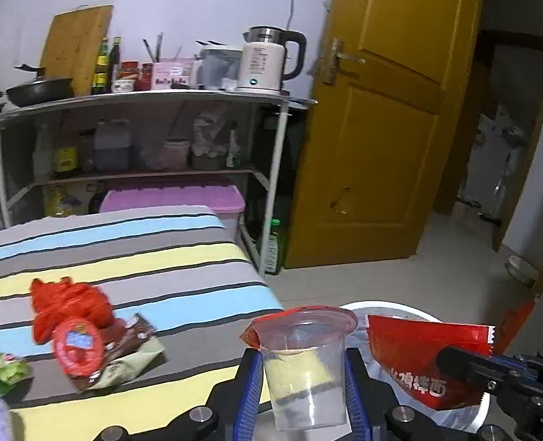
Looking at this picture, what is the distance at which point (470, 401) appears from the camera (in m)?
0.119

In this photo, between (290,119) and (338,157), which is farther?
(290,119)

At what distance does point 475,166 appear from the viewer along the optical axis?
2.671 m

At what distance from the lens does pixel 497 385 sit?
95 mm

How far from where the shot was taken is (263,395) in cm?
20.4

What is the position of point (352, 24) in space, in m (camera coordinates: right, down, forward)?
(0.272, -0.764, 0.941)

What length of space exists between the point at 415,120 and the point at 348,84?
1.303ft

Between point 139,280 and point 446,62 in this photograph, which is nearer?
point 139,280

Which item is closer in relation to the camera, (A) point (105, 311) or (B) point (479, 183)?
(A) point (105, 311)

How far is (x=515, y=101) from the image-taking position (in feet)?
7.700

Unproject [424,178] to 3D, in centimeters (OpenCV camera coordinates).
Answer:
(76.4, -24.2, 138.9)

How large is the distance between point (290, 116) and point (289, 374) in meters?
1.399

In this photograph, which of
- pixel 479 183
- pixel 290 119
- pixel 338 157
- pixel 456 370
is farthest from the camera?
pixel 479 183

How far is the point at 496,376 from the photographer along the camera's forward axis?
0.326 ft

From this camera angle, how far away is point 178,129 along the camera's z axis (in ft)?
4.252

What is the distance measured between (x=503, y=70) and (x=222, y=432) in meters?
3.646

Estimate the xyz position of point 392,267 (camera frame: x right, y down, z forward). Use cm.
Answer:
(63.2, 23.5, 148.2)

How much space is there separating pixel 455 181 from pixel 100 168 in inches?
113.16

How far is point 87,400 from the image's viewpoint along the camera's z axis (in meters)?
0.175

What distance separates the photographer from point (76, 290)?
225mm

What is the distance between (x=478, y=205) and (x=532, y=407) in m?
3.485

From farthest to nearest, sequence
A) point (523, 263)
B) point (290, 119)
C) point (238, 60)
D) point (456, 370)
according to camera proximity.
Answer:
point (523, 263) → point (290, 119) → point (238, 60) → point (456, 370)

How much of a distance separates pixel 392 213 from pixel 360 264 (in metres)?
0.307
